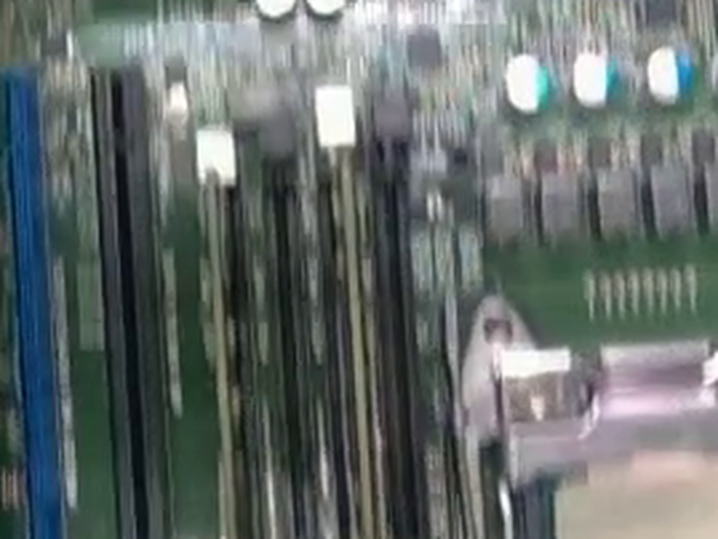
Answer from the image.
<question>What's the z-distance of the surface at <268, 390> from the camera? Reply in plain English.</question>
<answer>The distance from the camera to the surface at <268, 390> is 19.9 centimeters.</answer>
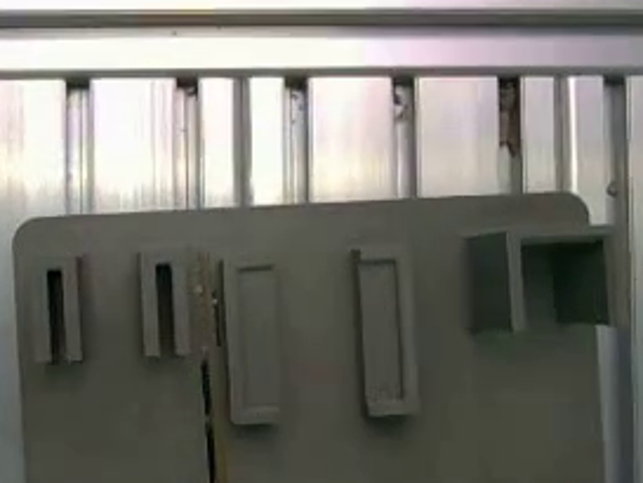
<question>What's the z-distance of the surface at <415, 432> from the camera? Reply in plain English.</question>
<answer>The distance from the camera to the surface at <415, 432> is 34.0 centimeters.</answer>
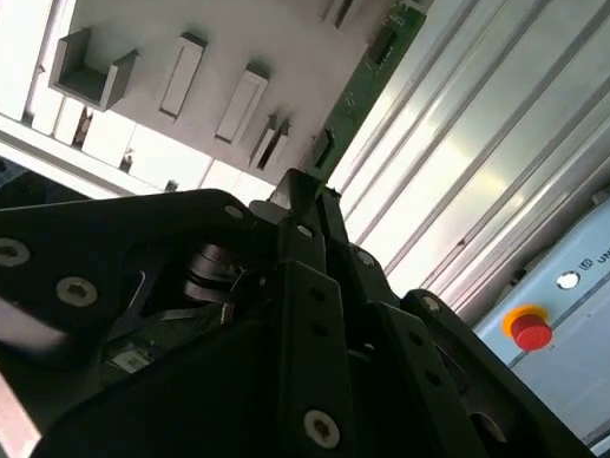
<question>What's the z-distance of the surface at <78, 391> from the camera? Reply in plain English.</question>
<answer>The distance from the camera to the surface at <78, 391> is 6.7 centimeters.</answer>
